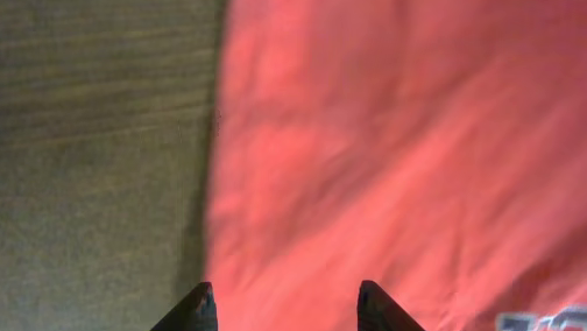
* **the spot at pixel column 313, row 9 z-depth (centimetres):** 18
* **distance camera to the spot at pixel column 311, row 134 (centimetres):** 18
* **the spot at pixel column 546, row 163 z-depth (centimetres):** 21
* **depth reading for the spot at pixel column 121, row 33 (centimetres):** 17
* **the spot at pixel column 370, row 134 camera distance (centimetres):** 19
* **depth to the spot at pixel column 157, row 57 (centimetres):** 17
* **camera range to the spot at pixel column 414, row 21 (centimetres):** 19
